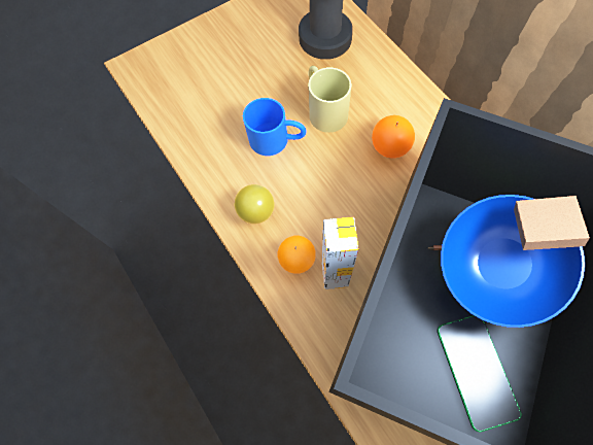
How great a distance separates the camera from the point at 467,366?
0.654 metres

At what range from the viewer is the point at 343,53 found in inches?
35.15

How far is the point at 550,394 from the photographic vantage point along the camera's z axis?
601mm

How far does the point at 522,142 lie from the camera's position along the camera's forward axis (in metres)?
0.580

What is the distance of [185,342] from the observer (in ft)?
4.565

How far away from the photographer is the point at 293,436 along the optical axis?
1.276 metres

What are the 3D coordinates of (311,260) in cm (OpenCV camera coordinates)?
(2.4, 5.9, 69.6)

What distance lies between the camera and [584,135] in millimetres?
862

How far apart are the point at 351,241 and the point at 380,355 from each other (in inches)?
9.24

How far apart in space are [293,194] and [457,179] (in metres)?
0.282

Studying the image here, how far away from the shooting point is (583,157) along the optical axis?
0.555 meters

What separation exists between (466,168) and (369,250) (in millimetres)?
206

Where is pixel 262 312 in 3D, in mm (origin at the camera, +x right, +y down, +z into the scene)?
(-109, 288, 1414)

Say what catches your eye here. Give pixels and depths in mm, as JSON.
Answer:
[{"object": "bowl", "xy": [504, 269], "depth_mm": 645}, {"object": "mug", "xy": [268, 120], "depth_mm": 832}, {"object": "phone", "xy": [479, 374], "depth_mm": 648}, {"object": "box", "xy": [550, 223], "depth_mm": 554}]

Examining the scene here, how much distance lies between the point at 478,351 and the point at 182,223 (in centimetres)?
112.6
